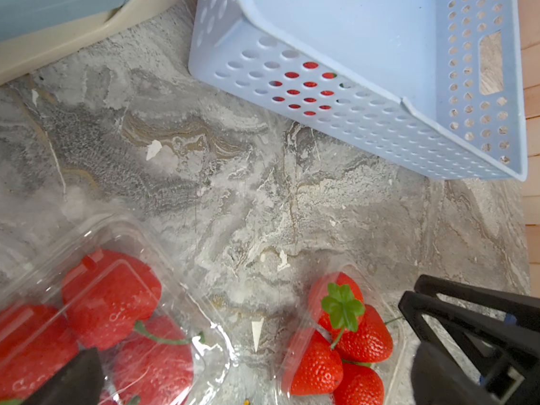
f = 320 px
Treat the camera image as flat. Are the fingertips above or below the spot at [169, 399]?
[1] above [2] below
[1] above
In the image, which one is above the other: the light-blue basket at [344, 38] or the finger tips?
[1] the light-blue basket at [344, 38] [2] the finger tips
[1] the light-blue basket at [344, 38]
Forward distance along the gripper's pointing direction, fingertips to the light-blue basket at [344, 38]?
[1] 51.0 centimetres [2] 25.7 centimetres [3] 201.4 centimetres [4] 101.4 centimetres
[2] 25.7 centimetres
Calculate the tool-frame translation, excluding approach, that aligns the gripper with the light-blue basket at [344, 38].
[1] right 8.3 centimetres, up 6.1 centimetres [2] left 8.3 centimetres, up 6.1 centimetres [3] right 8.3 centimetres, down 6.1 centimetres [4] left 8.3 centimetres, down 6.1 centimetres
[1] right 8.3 centimetres, up 6.1 centimetres
